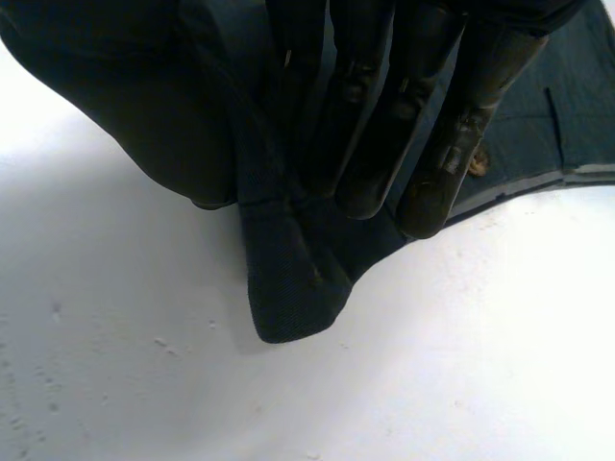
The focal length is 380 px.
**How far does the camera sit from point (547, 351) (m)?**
Roughly 0.200 meters.

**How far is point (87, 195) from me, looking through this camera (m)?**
Roughly 0.120 meters.

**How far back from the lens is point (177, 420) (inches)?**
Roughly 4.4 inches.

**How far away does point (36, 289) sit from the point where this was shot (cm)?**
Roughly 10.6 centimeters.

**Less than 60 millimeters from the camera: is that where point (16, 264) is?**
No.

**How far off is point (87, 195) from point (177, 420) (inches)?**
Roughly 3.0 inches.

